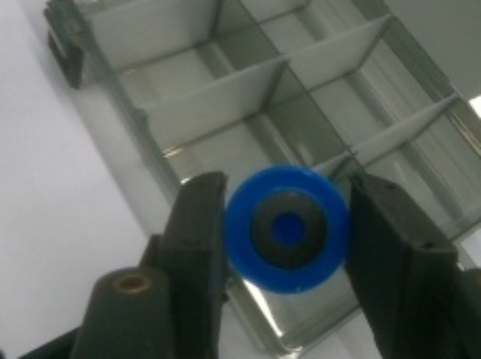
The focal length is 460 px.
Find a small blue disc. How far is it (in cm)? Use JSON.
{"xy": [286, 208], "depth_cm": 9.0}
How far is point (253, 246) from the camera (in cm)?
9.0
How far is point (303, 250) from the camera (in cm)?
9.0
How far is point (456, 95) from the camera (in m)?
0.20
